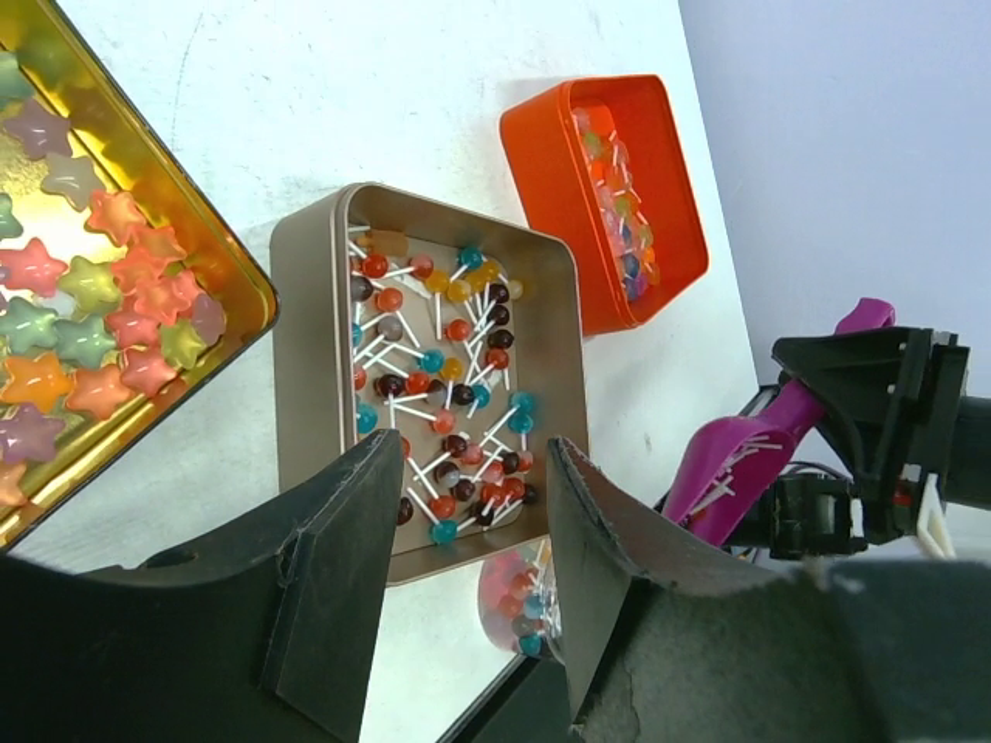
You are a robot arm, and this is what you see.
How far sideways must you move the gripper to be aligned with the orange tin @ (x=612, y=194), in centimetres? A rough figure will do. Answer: 11 centimetres right
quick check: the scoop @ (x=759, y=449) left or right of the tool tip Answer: Right
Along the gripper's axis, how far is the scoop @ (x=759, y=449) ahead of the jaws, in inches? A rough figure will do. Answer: 5 inches
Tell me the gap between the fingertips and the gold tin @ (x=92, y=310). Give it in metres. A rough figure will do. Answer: 0.17 metres
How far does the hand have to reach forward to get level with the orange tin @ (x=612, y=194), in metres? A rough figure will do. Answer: 0.39 metres
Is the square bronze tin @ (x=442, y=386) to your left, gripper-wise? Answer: Yes
